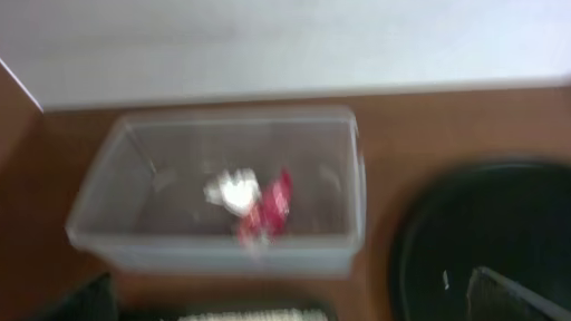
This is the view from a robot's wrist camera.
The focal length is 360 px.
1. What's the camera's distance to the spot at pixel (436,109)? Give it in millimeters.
577 mm.
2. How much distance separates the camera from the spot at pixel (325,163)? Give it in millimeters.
524 mm.
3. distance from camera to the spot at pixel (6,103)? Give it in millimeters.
633 mm.
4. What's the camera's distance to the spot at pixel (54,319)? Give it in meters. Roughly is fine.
0.07 m.
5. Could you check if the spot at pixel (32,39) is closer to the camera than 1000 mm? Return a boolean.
True
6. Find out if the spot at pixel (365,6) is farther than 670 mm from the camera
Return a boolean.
False
